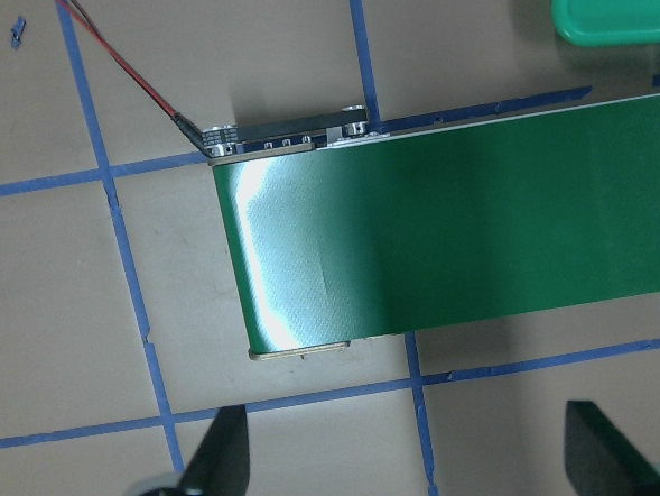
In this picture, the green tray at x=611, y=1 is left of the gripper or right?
right
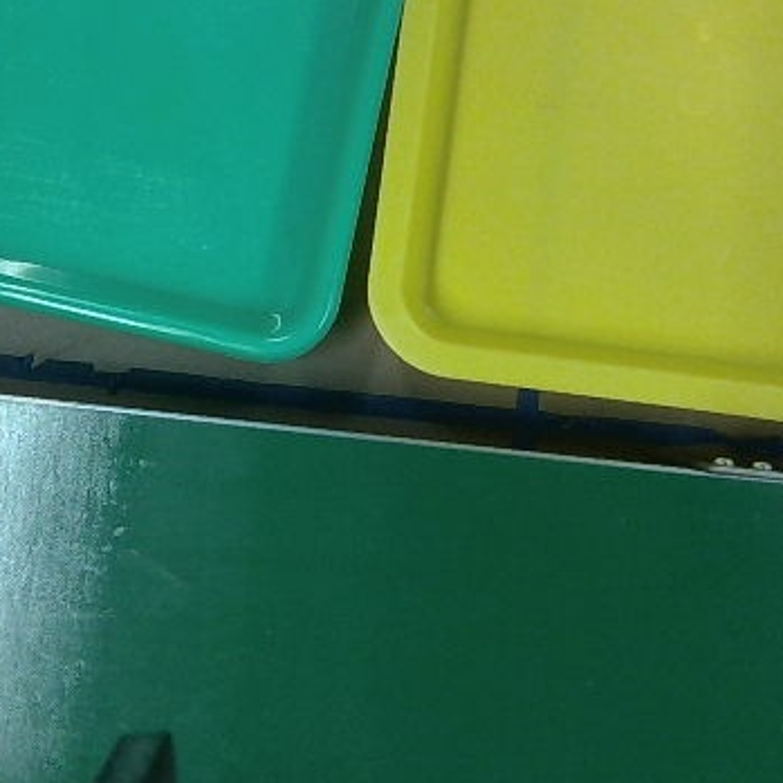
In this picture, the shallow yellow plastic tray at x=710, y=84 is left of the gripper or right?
right
